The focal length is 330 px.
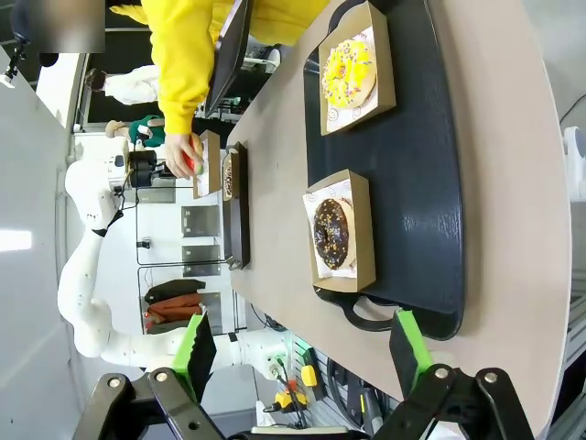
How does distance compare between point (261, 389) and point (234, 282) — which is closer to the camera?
point (234, 282)

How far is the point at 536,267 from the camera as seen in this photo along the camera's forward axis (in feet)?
0.673

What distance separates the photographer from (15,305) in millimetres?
2156

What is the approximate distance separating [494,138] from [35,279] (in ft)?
12.353

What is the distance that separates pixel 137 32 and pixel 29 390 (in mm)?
4465

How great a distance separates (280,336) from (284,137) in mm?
703

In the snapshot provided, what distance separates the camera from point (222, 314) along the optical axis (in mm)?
4510

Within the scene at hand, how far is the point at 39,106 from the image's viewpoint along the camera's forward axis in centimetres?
260.1

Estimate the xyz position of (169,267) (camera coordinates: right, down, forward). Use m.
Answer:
(-1.653, 0.535, 4.202)

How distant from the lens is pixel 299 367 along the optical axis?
99.7cm

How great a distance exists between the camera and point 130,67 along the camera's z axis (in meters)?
3.660

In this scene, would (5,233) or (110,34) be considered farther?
(110,34)

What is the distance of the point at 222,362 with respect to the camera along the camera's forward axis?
1.030 m

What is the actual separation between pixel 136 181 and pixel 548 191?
0.785 meters

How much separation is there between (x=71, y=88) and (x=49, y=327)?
2.864m

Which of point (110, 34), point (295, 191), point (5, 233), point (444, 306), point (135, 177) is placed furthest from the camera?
point (110, 34)

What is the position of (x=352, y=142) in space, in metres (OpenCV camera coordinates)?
(0.078, -0.114, 0.433)

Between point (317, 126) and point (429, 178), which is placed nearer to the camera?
point (429, 178)

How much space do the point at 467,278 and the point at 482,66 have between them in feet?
0.625

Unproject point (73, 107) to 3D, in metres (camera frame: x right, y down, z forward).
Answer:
(-2.882, -1.560, 3.482)

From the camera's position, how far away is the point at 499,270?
0.238 metres

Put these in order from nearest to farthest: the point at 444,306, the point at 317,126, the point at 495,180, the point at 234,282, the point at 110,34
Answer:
the point at 495,180 < the point at 444,306 < the point at 317,126 < the point at 234,282 < the point at 110,34

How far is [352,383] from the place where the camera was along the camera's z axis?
2.292ft
